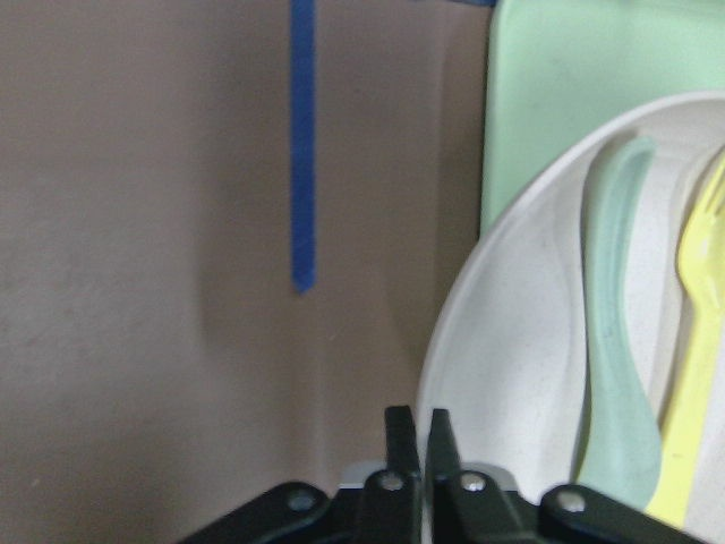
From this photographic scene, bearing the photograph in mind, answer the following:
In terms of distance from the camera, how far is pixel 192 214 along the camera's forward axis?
214 mm

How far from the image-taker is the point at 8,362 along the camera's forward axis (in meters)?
0.198

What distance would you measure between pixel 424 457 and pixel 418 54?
0.589 ft

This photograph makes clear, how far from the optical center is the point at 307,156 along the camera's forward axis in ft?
0.748

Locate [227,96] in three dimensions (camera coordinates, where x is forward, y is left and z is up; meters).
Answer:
(0.213, 0.058, 0.070)

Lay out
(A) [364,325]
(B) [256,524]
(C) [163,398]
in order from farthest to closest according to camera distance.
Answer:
(A) [364,325], (C) [163,398], (B) [256,524]

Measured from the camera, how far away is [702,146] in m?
0.181

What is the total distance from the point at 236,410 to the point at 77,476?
0.066 meters

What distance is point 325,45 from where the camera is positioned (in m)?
0.225

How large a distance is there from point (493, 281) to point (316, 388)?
10.9 cm

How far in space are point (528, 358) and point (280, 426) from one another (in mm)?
117

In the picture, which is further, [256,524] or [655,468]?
[655,468]

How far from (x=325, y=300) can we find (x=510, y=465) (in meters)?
0.103

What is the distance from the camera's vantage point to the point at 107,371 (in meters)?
0.210

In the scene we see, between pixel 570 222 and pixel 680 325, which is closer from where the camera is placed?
pixel 570 222

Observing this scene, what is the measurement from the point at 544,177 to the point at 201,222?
134 millimetres

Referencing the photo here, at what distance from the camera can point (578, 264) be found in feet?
0.601

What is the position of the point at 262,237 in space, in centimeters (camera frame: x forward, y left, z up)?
(22.5, 4.7, 1.5)

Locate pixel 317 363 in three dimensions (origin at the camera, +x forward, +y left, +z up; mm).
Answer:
(242, 25, -42)

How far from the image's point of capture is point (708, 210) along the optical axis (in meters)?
0.190

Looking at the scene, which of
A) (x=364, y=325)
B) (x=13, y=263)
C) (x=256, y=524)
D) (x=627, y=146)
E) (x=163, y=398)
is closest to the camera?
(x=256, y=524)

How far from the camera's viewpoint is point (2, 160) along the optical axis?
0.189 metres

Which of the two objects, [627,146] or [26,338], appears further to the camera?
[26,338]
